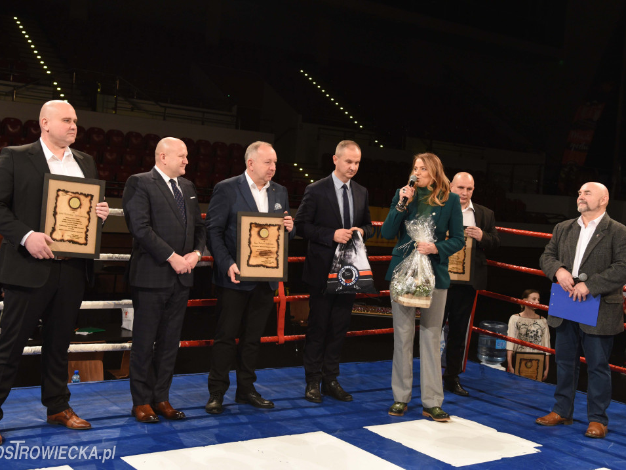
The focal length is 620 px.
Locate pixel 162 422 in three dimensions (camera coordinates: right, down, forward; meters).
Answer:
(-0.82, 1.02, 3.36)

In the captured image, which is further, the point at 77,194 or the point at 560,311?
the point at 560,311

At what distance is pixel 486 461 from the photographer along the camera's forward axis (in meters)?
3.10

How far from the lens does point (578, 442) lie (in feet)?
11.4

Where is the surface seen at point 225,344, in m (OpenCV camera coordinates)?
(-0.52, 0.65, 3.67)

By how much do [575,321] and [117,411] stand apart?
2.72 metres

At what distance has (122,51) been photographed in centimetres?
1497

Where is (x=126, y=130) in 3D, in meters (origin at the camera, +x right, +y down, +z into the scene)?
(-3.47, -1.94, 11.55)

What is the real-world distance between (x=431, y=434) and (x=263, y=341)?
1.24 m

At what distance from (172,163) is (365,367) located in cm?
242

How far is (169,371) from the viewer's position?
3.46 m

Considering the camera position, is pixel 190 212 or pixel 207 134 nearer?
pixel 190 212

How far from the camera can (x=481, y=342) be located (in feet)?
21.5

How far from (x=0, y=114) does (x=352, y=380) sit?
28.7ft

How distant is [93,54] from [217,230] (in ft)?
40.5

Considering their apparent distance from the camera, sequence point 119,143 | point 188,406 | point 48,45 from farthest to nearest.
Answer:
point 48,45 > point 119,143 > point 188,406

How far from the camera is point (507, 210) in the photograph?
550 inches

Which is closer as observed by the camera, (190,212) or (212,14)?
(190,212)

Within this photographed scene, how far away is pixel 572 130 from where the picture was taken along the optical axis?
1634 cm

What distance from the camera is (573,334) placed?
379 cm

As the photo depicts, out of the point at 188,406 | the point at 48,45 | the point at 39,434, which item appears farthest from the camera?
the point at 48,45

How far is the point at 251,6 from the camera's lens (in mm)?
16795

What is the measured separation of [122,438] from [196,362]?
2.57 metres
